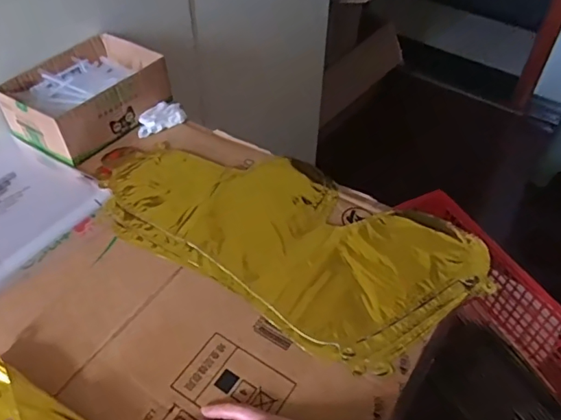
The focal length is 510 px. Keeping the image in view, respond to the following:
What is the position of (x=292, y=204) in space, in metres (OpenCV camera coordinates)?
(0.014, -0.006, 0.582)

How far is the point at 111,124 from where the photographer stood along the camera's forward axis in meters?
0.66

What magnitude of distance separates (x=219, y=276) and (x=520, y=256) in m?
1.84

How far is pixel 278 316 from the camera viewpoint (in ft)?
1.59

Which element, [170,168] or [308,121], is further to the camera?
[308,121]

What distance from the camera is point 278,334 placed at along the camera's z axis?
473mm

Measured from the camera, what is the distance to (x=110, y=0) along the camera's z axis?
745mm

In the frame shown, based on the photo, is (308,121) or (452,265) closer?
(452,265)

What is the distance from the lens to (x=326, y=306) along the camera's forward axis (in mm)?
493

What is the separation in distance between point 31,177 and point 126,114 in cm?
14.3

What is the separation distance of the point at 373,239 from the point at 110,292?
0.28m

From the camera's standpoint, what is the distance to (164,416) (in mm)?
420

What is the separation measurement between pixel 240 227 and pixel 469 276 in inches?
9.71

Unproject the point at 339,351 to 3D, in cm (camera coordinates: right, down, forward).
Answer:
(5.4, 13.0, 46.3)

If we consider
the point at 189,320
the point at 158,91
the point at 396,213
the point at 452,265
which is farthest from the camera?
the point at 158,91

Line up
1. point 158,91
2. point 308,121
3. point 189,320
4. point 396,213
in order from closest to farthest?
point 189,320 < point 396,213 < point 158,91 < point 308,121

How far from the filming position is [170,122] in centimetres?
69.0

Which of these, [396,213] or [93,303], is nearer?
[93,303]

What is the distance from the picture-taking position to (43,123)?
23.98 inches

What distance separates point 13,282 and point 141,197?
0.536ft

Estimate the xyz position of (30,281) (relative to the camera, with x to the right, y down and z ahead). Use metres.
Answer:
(-0.255, 0.072, 0.512)

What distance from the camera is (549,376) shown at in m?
0.87

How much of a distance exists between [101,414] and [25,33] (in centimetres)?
52.2
